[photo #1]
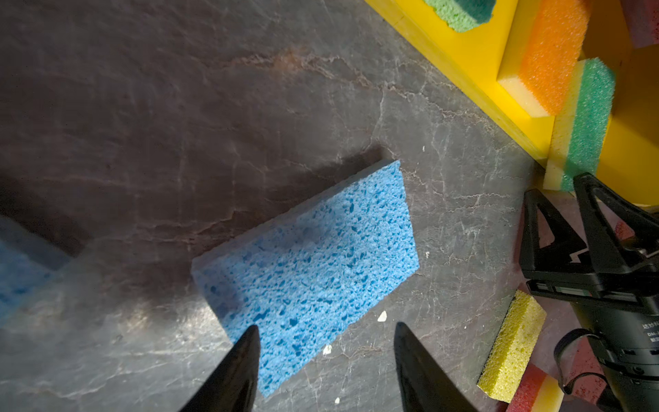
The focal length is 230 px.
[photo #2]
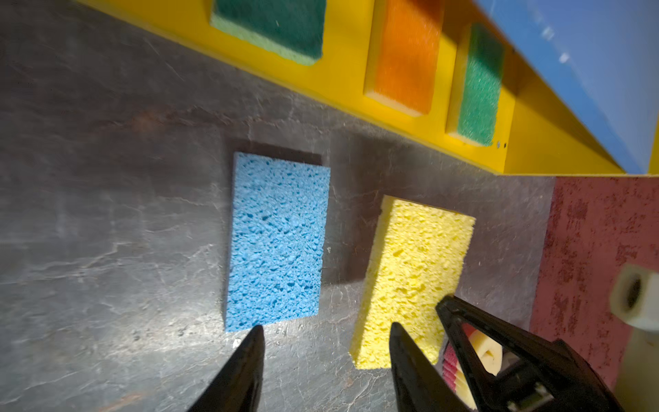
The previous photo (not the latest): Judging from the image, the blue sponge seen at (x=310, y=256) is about 11.9 cm long.
